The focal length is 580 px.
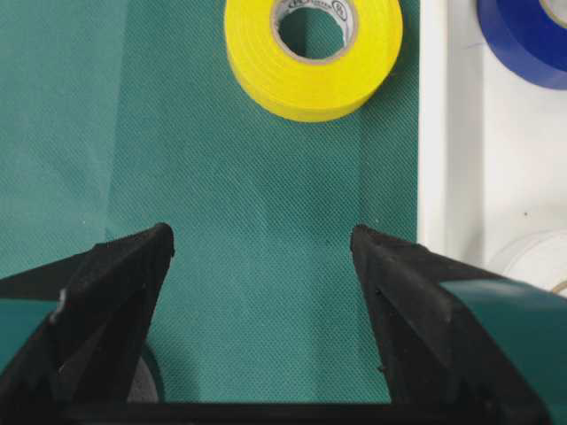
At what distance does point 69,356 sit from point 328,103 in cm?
16.5

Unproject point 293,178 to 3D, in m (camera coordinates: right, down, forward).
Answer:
(0.006, -0.018, 0.250)

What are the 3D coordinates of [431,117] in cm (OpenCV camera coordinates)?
(5.6, -3.8, 21.2)

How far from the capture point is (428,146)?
211 millimetres

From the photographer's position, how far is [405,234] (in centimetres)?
25.0

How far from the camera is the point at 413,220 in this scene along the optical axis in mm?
251

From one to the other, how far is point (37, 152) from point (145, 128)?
46 mm

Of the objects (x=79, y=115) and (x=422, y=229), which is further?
(x=79, y=115)

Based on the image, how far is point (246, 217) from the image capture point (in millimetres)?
247

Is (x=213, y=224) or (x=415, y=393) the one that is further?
(x=213, y=224)

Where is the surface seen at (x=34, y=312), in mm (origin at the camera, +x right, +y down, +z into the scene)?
(-37, 14, 88)

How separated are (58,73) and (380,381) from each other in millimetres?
190

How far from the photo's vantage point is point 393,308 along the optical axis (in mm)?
130

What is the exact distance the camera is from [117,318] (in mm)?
129

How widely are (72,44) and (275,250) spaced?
0.13 m

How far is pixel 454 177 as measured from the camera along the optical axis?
0.818 ft

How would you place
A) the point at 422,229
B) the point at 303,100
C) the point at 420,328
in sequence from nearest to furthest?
the point at 420,328 < the point at 422,229 < the point at 303,100

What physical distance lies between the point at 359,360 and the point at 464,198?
0.272ft

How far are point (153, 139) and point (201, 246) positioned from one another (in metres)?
0.05

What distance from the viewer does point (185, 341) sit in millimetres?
240

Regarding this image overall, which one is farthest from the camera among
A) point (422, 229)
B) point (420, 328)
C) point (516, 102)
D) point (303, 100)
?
point (516, 102)

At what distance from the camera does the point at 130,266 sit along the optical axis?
0.405 ft
